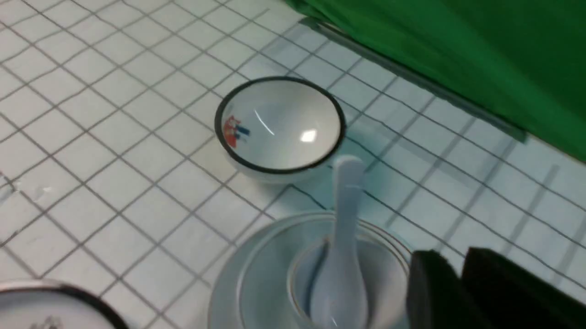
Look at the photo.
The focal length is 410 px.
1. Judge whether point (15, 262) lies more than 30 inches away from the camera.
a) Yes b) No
b) No
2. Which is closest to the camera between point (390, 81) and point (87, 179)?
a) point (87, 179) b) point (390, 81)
a) point (87, 179)
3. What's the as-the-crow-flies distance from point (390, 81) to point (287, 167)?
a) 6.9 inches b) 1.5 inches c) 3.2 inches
a) 6.9 inches
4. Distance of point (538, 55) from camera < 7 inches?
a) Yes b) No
b) No
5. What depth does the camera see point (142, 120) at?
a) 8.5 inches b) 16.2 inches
b) 16.2 inches
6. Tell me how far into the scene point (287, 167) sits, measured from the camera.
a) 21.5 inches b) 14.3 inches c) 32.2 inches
b) 14.3 inches
